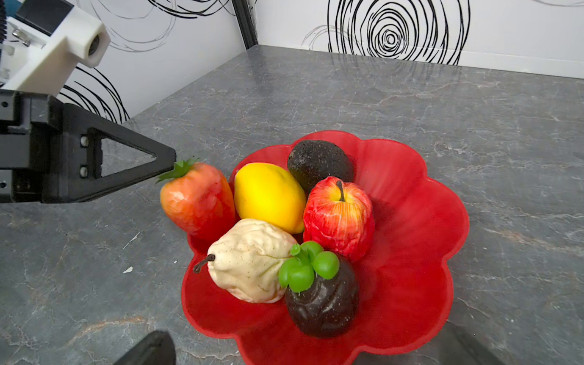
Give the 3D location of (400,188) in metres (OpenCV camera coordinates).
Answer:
(0.114, 0.006, 0.294)

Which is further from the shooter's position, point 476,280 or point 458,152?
point 458,152

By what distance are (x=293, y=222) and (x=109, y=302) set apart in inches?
8.28

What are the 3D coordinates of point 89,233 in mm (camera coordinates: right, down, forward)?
(-269, 64, 394)

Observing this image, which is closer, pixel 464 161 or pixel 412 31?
pixel 464 161

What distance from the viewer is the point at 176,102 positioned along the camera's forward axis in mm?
643

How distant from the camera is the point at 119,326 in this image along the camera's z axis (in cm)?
28.8

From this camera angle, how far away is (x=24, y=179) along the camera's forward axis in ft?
0.63

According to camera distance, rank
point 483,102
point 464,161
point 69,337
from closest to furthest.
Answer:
point 69,337, point 464,161, point 483,102

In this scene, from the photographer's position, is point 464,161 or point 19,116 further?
point 464,161

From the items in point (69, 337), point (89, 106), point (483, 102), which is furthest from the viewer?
point (89, 106)

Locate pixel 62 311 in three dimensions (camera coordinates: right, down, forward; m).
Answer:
(-0.242, 0.128, 0.315)

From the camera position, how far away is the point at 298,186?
0.30 metres

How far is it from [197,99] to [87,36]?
412mm

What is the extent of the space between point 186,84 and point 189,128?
0.922 ft

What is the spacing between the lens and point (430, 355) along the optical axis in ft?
0.69

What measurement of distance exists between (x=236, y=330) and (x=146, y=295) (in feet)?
0.48

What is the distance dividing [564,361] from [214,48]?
86.9 centimetres

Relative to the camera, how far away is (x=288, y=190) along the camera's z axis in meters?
0.29

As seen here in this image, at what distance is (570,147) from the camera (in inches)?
12.49

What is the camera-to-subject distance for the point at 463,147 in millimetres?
356

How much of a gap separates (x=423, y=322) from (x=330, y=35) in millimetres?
672

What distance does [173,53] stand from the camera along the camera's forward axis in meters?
0.73
